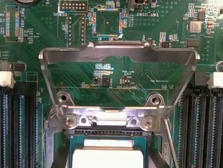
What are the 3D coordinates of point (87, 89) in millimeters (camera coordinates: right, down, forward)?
(-14, 3, 158)

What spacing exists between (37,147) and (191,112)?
95 mm

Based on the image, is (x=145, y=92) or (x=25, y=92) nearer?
(x=25, y=92)

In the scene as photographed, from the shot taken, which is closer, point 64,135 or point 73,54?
point 73,54

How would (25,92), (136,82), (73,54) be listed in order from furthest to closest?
(136,82)
(25,92)
(73,54)

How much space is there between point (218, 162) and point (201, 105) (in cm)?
3.6

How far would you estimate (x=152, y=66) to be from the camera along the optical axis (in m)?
0.159

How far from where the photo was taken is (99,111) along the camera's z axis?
15.3cm

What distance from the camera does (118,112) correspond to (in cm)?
15.3

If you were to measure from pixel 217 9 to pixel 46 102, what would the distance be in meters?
0.115

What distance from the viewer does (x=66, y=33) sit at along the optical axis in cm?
15.4

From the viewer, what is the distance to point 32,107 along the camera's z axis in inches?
6.09

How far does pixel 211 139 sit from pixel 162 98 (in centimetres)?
3.8

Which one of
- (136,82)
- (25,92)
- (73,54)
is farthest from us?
(136,82)

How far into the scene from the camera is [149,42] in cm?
15.8

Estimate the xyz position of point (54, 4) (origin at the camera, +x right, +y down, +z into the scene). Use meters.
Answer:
(-0.034, -0.047, 0.152)

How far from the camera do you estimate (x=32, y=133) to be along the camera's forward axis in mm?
156

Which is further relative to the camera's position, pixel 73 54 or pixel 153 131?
pixel 153 131

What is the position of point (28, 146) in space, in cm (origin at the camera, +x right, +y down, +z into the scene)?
(-5.1, 3.8, 15.7)

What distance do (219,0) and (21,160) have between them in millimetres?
152

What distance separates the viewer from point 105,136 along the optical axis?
15.6cm

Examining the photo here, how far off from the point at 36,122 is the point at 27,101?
0.014 metres

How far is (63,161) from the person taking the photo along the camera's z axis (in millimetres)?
128
